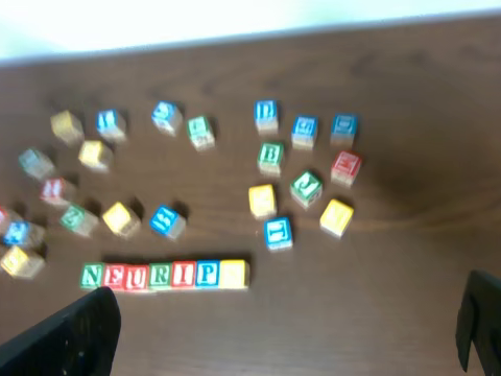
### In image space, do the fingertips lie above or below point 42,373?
Above

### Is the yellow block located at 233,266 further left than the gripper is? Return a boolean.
True

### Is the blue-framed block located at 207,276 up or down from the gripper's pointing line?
Down

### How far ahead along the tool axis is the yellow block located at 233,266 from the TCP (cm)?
25.4 centimetres

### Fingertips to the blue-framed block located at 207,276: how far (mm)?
328 millimetres

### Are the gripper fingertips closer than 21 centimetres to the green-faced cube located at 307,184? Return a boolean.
False

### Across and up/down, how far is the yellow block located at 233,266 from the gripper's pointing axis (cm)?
Left 5.9 centimetres, down 18.2 centimetres

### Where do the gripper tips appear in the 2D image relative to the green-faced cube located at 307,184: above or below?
Below

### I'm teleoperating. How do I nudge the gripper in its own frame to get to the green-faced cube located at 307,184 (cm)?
Right 3.0 centimetres, down 10.4 centimetres, forward 32.0 centimetres

